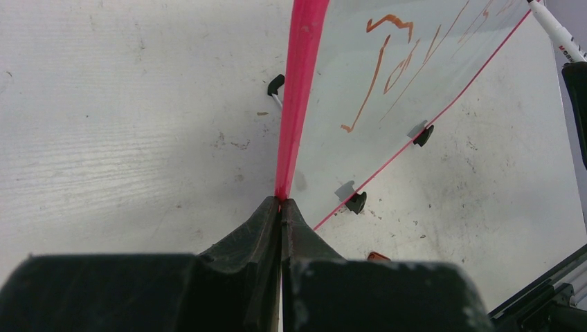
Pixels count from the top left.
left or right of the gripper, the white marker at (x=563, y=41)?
Right.

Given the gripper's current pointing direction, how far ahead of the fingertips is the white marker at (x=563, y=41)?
13.7 centimeters.

